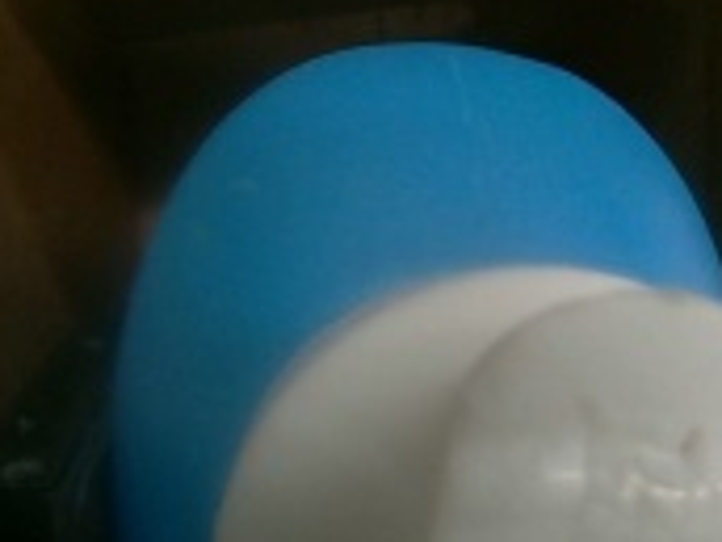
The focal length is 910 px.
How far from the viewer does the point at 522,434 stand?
5.6cm

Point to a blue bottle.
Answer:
(409,199)

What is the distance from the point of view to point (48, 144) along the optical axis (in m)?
0.129

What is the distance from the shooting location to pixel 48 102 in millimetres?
143

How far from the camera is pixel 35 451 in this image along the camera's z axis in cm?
7.2

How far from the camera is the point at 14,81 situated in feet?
0.409

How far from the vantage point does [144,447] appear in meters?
0.075

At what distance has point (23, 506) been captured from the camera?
2.63 inches

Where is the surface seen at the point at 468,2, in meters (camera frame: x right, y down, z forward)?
(0.025, -0.064, 0.224)

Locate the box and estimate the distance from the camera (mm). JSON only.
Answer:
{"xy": [10, 136], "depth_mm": 119}

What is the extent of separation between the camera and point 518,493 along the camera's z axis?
5.5 cm

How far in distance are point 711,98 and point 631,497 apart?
0.068 metres

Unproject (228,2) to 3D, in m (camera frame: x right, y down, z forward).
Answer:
(-0.029, -0.059, 0.202)

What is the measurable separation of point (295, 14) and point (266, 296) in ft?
0.539
